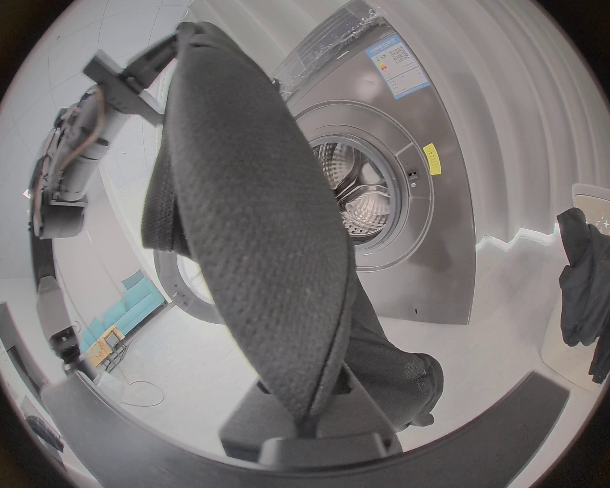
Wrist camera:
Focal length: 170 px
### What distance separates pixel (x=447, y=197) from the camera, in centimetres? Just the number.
24

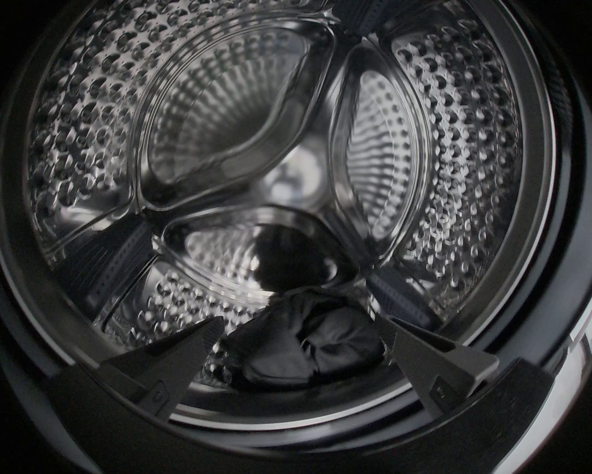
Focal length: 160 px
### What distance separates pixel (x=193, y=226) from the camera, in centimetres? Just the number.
22

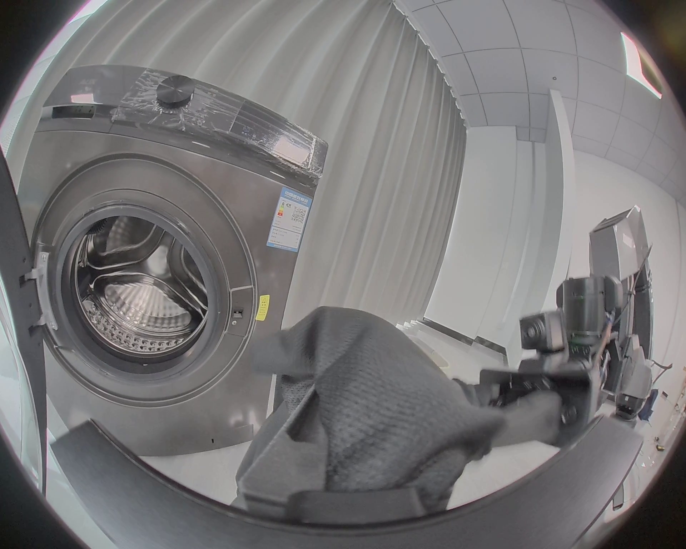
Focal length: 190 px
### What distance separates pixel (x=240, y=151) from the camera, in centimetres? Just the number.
23

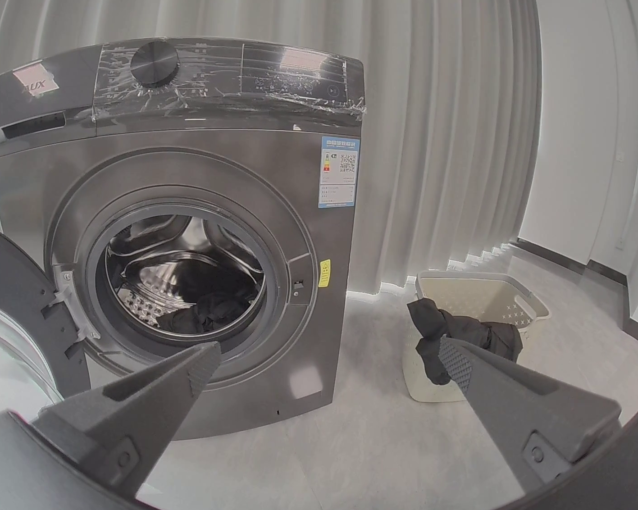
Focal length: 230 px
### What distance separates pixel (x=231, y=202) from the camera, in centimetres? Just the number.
31

